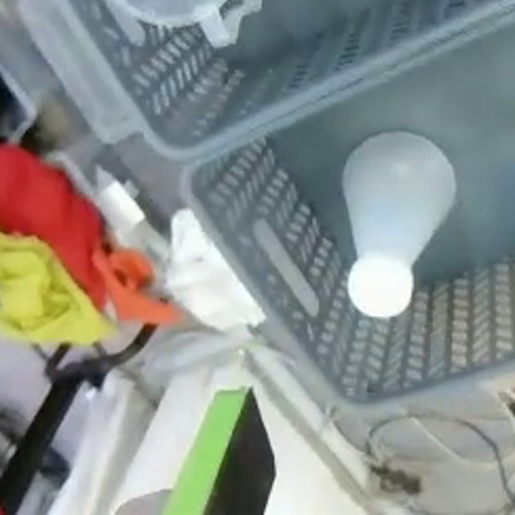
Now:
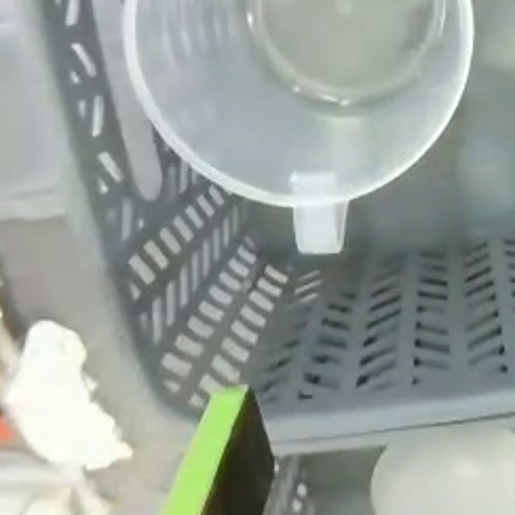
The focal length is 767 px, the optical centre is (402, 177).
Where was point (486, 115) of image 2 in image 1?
out of view
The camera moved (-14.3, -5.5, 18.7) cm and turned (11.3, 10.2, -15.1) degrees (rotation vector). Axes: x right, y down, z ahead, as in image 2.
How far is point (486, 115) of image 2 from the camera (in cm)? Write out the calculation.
Same point in image 1: out of view, so can't triangulate
Estimated depth ~ 31.4 cm
